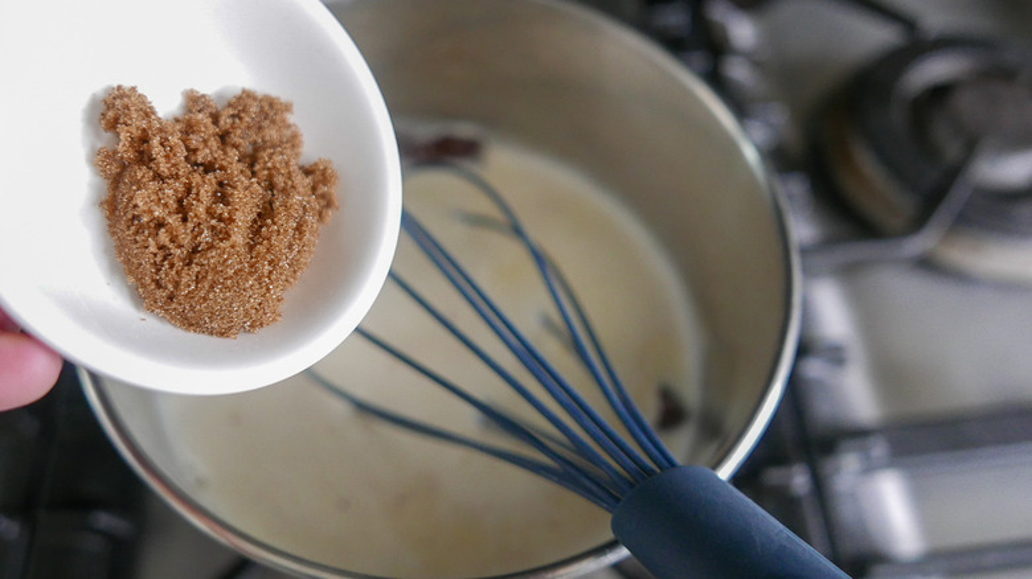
Q1. is the pile of brown sugar further away than 0.08 m from cam
A1. yes

Q2. Depth estimate for the point at (212, 32), please. Report lengths in metres. Tell me briefly.
A2. Around 0.193 m.

Q3. What's the camera depth reading for the point at (230, 187), in metres? Tell me briefly.
A3. Around 0.181 m.

Q4. please estimate depth for the point at (41, 12)
Report lengths in metres. Tell me briefly.
A4. Depth: 0.177 m.

Q5. The pile of brown sugar at (212, 208) to the point at (230, 187), how far, in metres? Tell me briefly.
A5. About 0.005 m, straight-line.

Q6. Tell me the distance between the point at (41, 12) and the point at (987, 397). Report lengths in metres. Tell me briefly.
A6. 0.237 m

Q7. Guess how far the point at (987, 397) is from the lens. Report lengths in metres. Tell me briefly.
A7. 0.266 m.

